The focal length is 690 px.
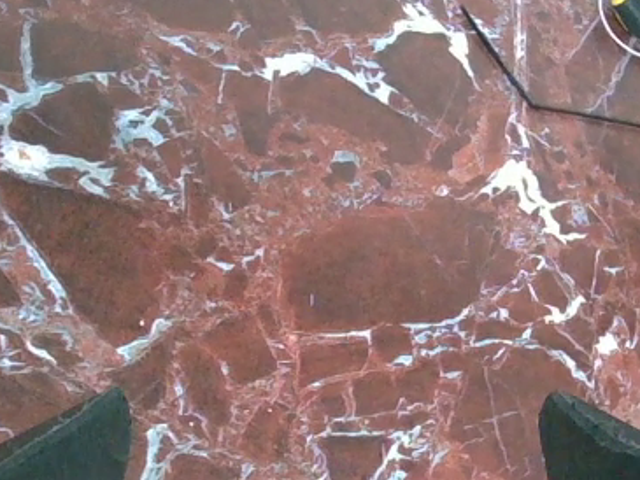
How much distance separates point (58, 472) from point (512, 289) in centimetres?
37.5

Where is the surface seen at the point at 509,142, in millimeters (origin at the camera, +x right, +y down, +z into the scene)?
(129, -66, 473)

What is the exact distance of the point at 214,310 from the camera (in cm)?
34.8

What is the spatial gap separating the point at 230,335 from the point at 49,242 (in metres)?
0.10

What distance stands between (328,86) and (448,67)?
95 mm

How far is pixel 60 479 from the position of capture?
108 mm

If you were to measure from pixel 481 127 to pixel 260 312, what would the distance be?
20.7 centimetres

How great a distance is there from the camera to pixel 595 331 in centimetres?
46.9

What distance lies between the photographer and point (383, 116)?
1.403 ft

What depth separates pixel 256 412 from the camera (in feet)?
1.13

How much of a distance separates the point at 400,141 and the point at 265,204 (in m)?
0.10

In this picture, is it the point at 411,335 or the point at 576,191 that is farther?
the point at 576,191

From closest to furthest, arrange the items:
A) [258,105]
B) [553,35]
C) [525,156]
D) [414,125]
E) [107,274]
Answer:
[107,274] < [258,105] < [414,125] < [525,156] < [553,35]

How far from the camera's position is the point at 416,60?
1.481 feet

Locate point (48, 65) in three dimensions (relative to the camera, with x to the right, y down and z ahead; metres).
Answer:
(-0.130, -0.083, 0.341)

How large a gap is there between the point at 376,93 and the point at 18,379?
10.23 inches

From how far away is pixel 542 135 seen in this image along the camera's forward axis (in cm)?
49.0

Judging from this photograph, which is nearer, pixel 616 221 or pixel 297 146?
pixel 297 146

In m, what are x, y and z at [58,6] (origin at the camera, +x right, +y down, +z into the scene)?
(-0.128, -0.114, 0.351)

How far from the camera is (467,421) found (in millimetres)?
403

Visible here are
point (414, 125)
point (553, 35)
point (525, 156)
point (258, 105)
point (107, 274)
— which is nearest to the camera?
point (107, 274)

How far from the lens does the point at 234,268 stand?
14.13 inches

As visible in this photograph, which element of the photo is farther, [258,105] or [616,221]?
[616,221]
